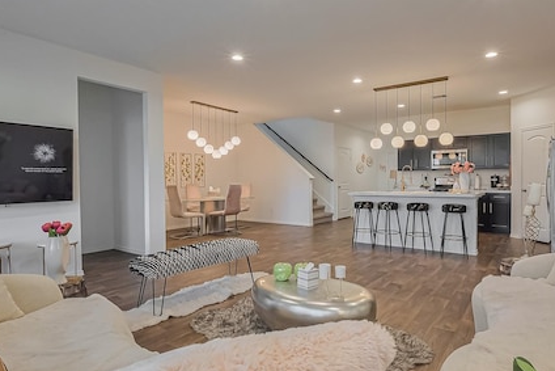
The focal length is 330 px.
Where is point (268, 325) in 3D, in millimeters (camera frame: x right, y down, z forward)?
(-52, 1146, 2771)

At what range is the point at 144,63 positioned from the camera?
4862mm

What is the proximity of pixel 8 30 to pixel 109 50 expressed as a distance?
0.94 meters

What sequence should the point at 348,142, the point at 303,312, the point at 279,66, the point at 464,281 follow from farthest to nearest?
the point at 348,142 > the point at 279,66 > the point at 464,281 > the point at 303,312

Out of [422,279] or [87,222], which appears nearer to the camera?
[422,279]

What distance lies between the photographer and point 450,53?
411 cm

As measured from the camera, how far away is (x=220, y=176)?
9.84 m

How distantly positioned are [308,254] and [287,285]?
9.33ft

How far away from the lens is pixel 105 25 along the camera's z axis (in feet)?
12.1

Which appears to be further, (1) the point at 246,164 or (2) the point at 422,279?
(1) the point at 246,164

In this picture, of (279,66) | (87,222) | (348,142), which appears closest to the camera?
(279,66)

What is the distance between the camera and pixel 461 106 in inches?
291

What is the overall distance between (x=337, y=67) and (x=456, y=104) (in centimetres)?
386

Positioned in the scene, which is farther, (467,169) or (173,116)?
(173,116)

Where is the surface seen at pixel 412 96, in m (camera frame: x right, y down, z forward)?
(2.78, -1.81, 6.56)

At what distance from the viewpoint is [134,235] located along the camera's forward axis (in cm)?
595

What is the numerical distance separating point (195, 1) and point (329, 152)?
22.4ft

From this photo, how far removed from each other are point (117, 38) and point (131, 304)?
2946 millimetres

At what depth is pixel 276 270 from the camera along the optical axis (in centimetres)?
291

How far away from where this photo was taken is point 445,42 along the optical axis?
380 cm

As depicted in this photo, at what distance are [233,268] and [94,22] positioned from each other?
3.34m

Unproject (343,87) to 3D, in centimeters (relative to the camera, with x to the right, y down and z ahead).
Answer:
(121, -175, 588)

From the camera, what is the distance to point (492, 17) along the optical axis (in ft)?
10.3
